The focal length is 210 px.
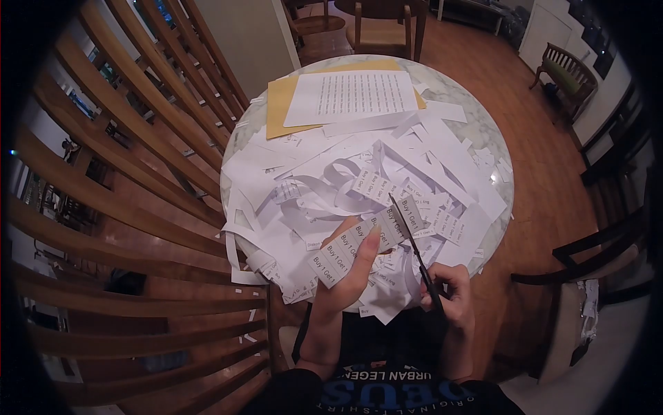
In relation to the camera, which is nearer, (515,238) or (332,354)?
(332,354)

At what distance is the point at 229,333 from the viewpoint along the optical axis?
62.6cm

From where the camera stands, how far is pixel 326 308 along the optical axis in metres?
0.222

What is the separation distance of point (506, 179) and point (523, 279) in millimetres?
909

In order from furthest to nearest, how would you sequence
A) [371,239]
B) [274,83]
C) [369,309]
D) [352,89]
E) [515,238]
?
[515,238]
[274,83]
[352,89]
[369,309]
[371,239]

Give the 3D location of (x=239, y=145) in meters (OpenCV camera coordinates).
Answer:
(-0.227, -0.163, 0.457)

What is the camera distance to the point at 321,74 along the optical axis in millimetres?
500

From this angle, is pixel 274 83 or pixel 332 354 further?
pixel 274 83

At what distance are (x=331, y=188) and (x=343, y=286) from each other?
0.204 m

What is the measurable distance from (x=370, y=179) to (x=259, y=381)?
1.097 m

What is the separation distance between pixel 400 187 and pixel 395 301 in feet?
0.600

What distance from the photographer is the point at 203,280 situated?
1.738 feet

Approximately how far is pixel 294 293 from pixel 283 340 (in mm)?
304

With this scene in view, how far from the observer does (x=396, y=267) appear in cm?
32.5

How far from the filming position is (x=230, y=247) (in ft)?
1.263

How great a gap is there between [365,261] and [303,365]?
259 mm

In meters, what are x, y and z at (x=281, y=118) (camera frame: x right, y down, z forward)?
(-0.127, -0.227, 0.462)

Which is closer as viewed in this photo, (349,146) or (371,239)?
(371,239)

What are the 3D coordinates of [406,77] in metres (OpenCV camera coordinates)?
(0.192, -0.362, 0.460)

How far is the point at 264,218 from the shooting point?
1.225 feet

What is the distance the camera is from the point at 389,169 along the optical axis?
37.5 cm

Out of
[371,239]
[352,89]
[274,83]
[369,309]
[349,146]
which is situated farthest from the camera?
[274,83]

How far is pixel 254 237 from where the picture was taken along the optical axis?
1.203ft
